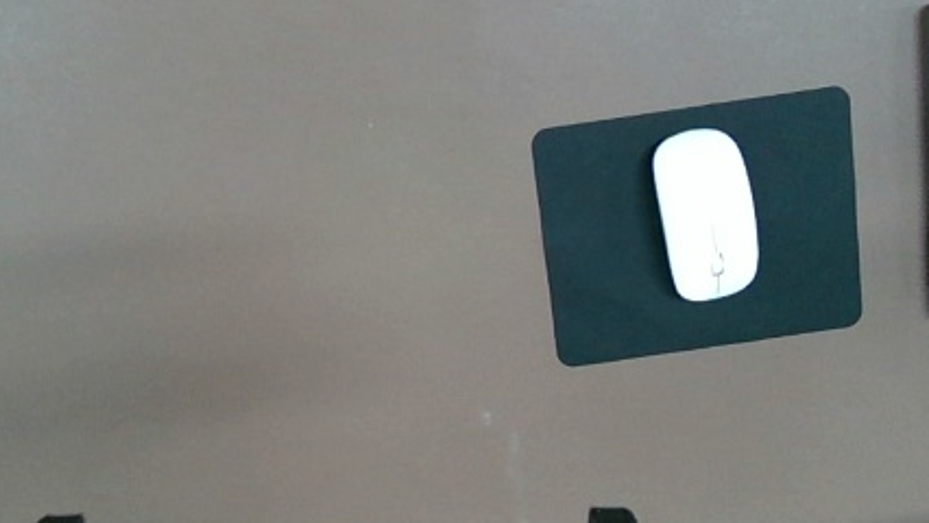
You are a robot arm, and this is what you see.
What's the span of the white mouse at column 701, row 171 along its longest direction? 10.9 centimeters
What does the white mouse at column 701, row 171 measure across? 5.8 centimeters
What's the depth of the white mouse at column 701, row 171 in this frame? 53.1 centimeters
